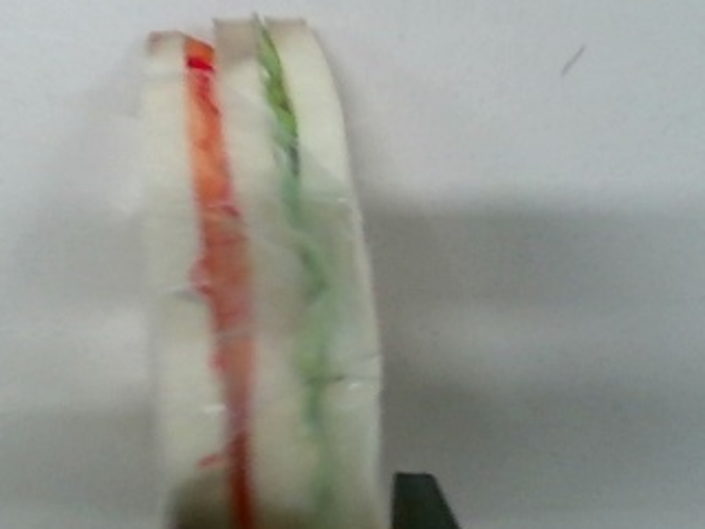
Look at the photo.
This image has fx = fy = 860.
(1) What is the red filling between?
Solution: The red filling is between two slices of white bread.
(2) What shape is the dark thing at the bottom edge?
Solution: It looks like a small block with a flat top and a slanted side.
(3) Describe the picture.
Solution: A wrapped sandwich with white bread and red and green fillings is seen up close against a plain pale grey surface, with a dark object at the bottom edge.
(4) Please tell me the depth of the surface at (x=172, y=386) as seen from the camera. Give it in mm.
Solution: 148
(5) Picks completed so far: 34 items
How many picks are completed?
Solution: 34 items have been picked so far.
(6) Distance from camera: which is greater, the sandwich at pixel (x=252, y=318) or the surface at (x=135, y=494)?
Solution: surface at (x=135, y=494)
